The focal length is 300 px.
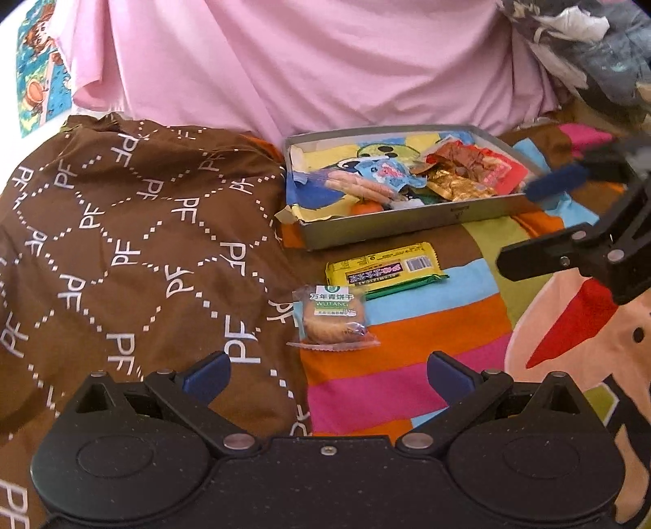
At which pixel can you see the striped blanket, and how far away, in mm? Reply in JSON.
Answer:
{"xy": [406, 366], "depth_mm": 220}

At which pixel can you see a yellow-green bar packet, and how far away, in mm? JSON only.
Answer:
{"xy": [385, 271], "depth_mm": 276}

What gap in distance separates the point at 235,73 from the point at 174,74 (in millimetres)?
105

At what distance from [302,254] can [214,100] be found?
1.012 ft

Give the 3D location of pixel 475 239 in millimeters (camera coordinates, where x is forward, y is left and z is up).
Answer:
(295, -156, 44)

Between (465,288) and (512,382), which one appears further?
(465,288)

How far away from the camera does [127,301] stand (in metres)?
0.204

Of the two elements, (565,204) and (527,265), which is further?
(565,204)

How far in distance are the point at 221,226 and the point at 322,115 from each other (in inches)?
11.48

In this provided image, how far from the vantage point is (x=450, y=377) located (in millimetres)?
112

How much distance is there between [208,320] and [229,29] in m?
0.459

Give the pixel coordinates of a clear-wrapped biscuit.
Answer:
(331,318)

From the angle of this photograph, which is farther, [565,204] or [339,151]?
[339,151]

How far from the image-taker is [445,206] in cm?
28.5

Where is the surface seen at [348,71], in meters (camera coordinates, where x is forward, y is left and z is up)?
(0.417, -0.034, 0.346)

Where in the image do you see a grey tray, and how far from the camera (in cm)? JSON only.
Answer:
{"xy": [411, 222], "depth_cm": 29.7}

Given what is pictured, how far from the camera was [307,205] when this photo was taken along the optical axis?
0.338 m

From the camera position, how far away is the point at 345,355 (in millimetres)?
226

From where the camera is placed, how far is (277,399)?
190 mm

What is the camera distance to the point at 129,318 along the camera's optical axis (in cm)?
19.6

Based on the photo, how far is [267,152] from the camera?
392mm
